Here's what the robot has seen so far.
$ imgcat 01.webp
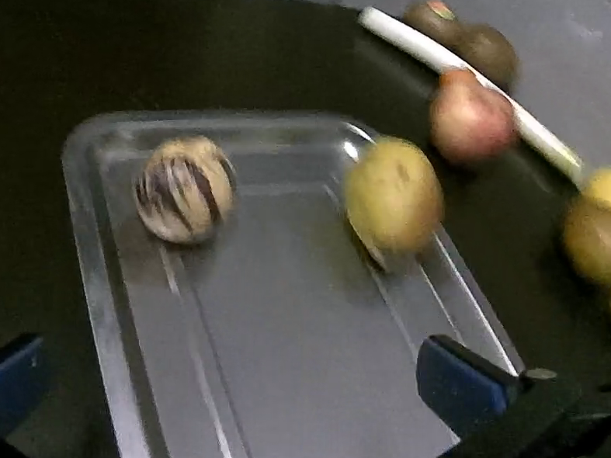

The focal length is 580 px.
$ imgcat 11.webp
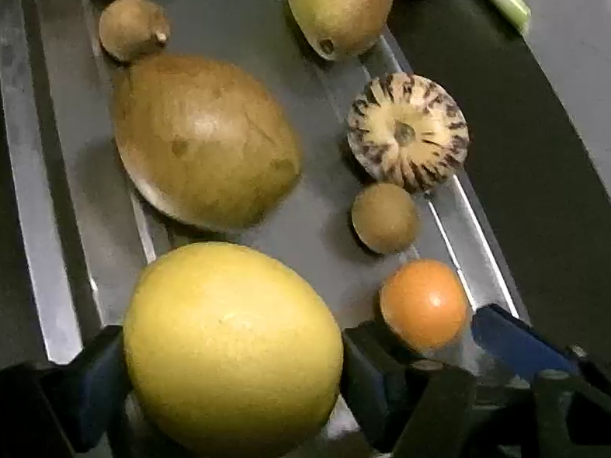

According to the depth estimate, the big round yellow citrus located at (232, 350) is 117 mm from the camera.
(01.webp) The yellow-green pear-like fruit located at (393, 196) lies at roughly 290 mm from the camera.
